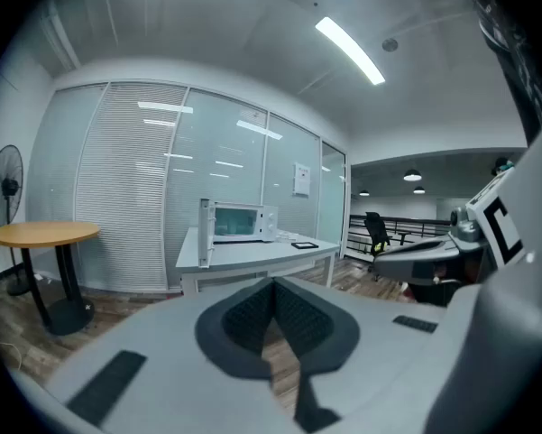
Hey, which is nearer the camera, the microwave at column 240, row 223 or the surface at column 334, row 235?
microwave at column 240, row 223

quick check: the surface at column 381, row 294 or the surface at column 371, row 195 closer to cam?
surface at column 381, row 294

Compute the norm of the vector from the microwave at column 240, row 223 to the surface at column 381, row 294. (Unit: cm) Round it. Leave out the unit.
185

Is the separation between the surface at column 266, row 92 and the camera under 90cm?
no

